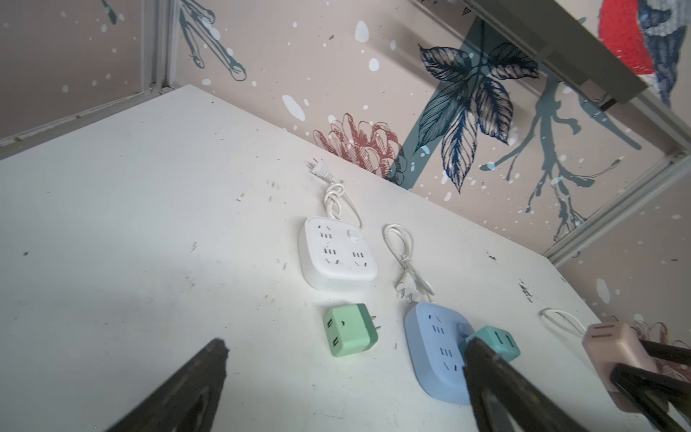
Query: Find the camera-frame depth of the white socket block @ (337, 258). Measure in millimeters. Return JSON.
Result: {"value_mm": 301}
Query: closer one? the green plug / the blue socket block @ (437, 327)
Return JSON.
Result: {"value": "green plug"}
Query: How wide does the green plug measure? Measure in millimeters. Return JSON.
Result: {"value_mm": 50}
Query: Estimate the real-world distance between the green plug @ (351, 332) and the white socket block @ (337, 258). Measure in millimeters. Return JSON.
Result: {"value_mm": 84}
